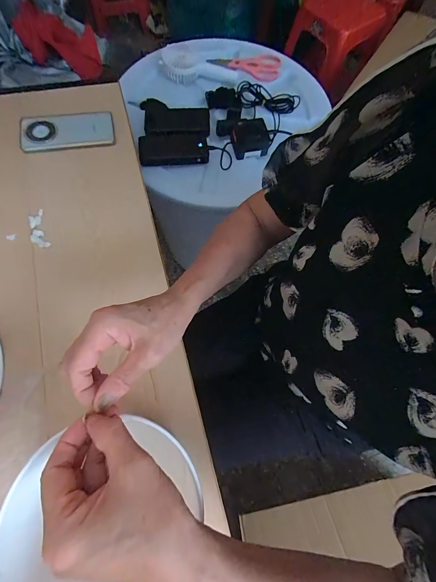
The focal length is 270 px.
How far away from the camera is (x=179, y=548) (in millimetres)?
169

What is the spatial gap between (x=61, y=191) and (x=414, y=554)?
0.641 m

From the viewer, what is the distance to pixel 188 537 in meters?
0.176

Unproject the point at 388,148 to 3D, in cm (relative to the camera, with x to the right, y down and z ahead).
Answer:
(14.2, -11.8, 22.8)

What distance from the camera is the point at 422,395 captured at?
218 millimetres

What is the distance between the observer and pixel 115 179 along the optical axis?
515mm

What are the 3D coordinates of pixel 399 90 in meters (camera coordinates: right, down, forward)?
(0.141, -0.156, 0.213)

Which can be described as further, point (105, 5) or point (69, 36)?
point (105, 5)

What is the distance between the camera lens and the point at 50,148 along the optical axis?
19.77 inches

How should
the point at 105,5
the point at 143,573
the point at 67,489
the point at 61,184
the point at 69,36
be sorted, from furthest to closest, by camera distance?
the point at 105,5 → the point at 69,36 → the point at 61,184 → the point at 67,489 → the point at 143,573

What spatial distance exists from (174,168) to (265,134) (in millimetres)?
234

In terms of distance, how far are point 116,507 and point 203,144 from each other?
0.680 meters

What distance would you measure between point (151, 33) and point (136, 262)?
2.201m

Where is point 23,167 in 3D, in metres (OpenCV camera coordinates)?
(-0.344, -0.219, 0.485)

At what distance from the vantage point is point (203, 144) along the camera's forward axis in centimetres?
64.8

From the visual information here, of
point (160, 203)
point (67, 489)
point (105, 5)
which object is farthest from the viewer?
point (105, 5)

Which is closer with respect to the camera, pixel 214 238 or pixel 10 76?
pixel 214 238

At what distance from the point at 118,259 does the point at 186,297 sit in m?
0.252

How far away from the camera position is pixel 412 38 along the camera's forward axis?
1.177 m

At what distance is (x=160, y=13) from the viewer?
1.791m

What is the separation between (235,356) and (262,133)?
520mm

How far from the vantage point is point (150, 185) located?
59.4 cm

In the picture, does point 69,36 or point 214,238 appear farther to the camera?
point 69,36
